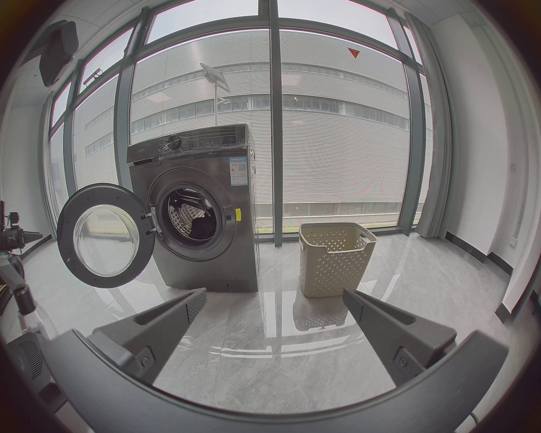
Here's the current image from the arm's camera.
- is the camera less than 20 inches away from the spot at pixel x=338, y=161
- No.
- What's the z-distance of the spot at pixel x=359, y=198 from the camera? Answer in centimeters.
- 124.0 centimeters.
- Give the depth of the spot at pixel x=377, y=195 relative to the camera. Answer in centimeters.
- 123.5 centimeters.
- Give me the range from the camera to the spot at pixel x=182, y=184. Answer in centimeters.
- 54.0 centimeters.
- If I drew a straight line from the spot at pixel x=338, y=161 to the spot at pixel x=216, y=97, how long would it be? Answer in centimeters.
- 112.2 centimeters.
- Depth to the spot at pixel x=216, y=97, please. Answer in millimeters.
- 921 millimeters.
